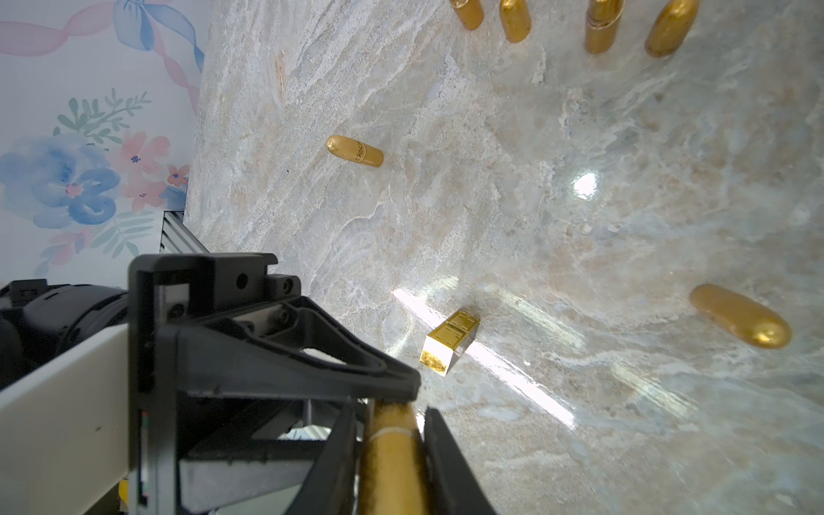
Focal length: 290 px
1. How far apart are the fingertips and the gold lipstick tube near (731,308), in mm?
189 millimeters
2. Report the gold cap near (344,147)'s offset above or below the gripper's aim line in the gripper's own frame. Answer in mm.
55 millimeters up
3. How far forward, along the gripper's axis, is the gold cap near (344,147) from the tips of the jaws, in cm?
21.1 centimeters
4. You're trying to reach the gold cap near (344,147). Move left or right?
Left
